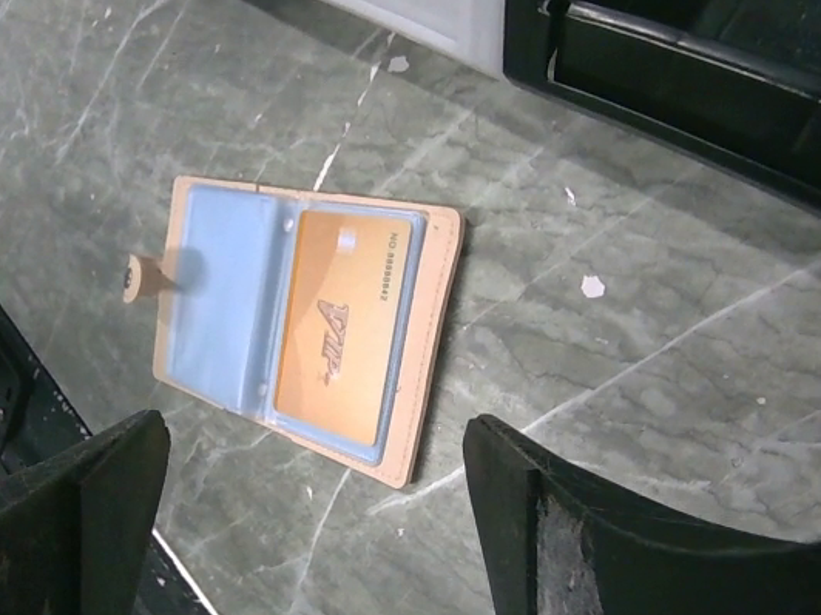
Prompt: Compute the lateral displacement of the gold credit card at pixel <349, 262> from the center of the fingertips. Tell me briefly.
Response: It comes to 0.7 cm right.

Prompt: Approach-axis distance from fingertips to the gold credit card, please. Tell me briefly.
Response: The gold credit card is 9.3 cm ahead.

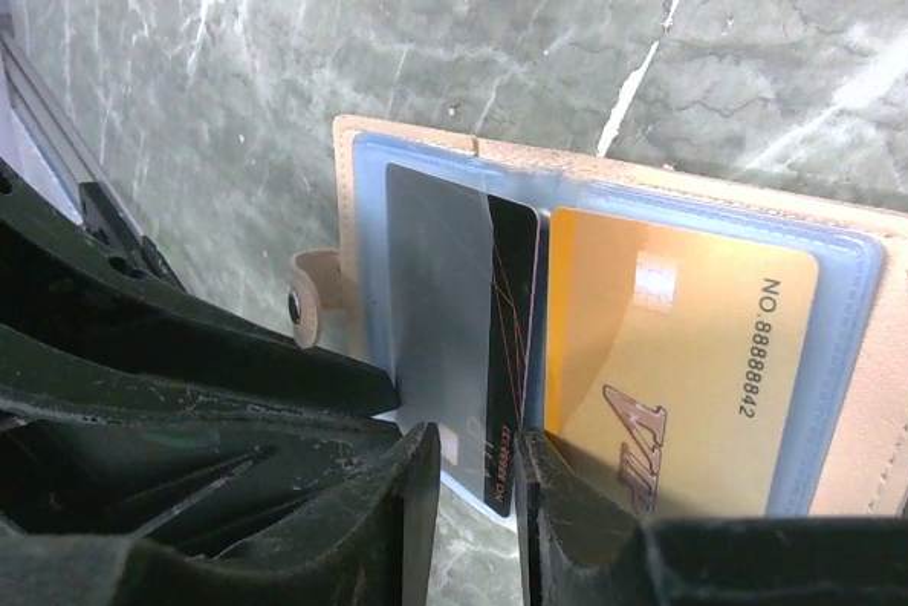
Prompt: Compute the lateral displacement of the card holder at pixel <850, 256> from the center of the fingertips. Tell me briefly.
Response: It comes to 5.5 cm right.

